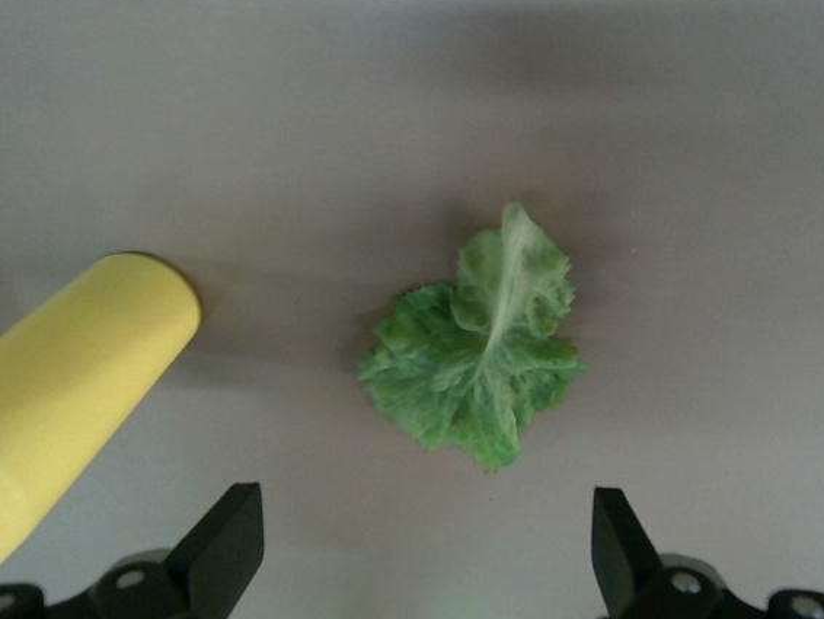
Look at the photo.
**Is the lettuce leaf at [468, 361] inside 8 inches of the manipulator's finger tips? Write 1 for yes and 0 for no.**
1

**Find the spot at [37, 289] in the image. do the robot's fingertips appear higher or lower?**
The robot's fingertips are lower in the image.

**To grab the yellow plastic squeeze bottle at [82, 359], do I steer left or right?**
Left, as far as I can tell.

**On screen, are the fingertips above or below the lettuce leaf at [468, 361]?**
The fingertips appear below the lettuce leaf at [468, 361] in the frame.

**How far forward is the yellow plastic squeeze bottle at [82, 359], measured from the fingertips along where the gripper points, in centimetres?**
8.6 centimetres or so.

